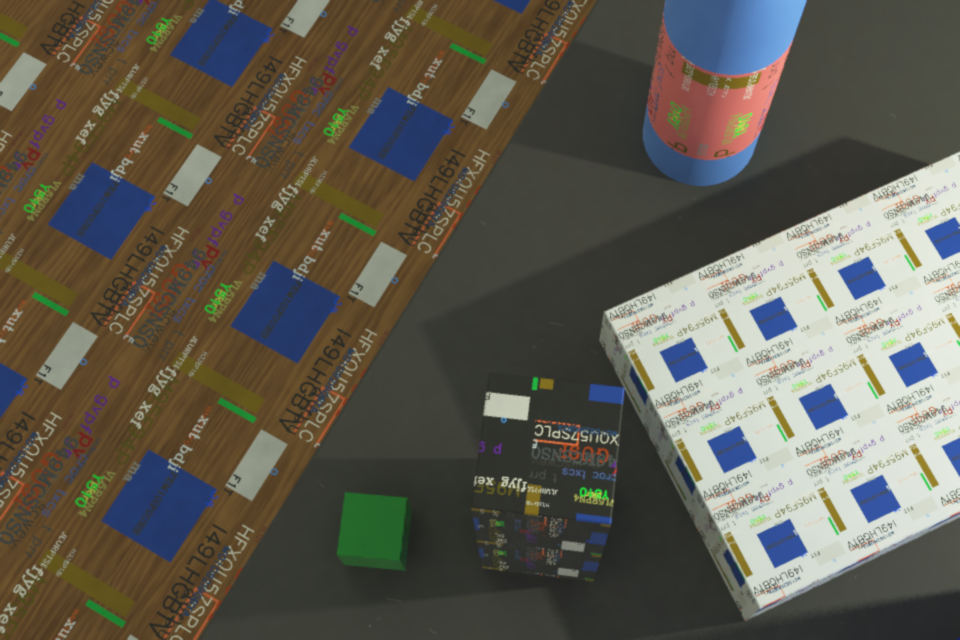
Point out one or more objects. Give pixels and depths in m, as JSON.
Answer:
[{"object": "cube", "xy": [374, 531], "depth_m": 0.823}]

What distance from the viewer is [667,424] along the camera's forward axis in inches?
32.27

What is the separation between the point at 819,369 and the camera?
82.8 centimetres

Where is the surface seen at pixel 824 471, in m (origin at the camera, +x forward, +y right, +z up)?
(0.808, 0.199, -0.087)

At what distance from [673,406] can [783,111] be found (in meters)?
0.246

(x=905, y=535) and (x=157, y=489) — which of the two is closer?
(x=905, y=535)

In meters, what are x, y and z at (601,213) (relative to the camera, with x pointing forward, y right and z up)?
(0.926, 0.080, 0.070)

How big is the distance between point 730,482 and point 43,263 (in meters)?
1.076

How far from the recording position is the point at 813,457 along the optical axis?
811 mm

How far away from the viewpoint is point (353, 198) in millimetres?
1660

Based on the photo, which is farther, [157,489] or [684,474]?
[157,489]

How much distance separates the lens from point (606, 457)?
0.683m

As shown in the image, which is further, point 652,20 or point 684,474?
point 652,20

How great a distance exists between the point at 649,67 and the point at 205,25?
927 millimetres

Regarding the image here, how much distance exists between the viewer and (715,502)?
80.4 cm

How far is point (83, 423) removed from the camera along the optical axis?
62.16 inches

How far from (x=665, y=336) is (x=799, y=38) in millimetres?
264

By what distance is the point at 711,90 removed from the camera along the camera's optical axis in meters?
0.808
